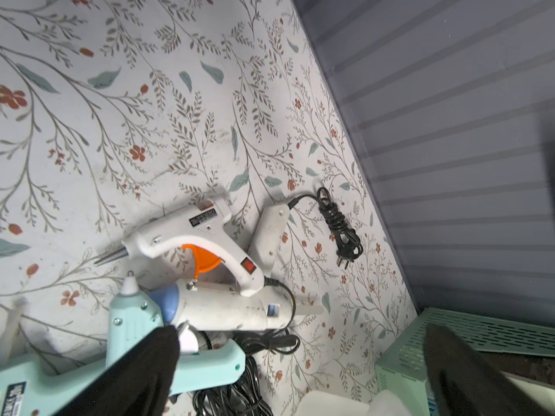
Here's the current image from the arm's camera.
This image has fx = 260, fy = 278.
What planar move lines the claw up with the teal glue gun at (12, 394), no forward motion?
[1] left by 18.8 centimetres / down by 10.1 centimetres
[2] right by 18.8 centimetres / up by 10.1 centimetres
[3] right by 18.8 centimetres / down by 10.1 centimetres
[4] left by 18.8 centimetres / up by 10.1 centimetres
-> [1]
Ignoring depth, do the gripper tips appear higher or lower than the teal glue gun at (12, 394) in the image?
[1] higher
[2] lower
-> [1]
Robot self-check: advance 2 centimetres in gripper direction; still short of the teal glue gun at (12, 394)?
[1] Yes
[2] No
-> [1]
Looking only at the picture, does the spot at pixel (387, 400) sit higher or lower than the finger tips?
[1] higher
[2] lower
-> [2]
